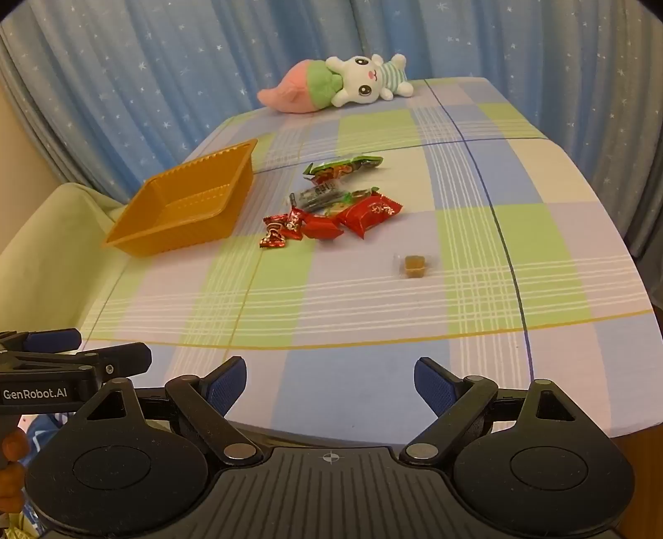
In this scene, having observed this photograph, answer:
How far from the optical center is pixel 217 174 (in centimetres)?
54.5

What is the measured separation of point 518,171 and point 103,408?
0.492m

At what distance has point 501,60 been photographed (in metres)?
0.700

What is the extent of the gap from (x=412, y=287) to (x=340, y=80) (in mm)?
561

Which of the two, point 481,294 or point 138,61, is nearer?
point 481,294

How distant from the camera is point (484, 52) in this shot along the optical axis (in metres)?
0.660

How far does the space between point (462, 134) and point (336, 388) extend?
1.512 feet

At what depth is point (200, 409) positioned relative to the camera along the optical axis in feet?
0.217

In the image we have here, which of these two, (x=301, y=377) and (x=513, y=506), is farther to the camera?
(x=301, y=377)

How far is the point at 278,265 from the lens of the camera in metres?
0.374

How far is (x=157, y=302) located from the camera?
394 millimetres

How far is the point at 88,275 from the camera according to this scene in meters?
1.097

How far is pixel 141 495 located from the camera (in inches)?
1.34

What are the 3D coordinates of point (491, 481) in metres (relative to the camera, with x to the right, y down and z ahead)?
(0.028, 0.037, 0.040)

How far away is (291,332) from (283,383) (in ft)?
0.180

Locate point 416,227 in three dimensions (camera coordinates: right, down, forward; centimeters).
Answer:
(10.0, -5.0, 35.5)

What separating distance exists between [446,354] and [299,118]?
0.654 meters

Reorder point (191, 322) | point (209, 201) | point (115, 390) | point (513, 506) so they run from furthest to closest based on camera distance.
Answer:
1. point (209, 201)
2. point (191, 322)
3. point (115, 390)
4. point (513, 506)

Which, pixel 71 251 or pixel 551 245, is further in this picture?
pixel 71 251

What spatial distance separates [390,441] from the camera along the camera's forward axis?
212 mm

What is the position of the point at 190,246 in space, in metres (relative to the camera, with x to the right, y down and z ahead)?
(-0.225, -0.040, 0.460)

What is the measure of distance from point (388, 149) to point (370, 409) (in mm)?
412

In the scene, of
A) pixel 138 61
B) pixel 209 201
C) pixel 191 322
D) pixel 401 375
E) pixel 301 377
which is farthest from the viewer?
pixel 138 61
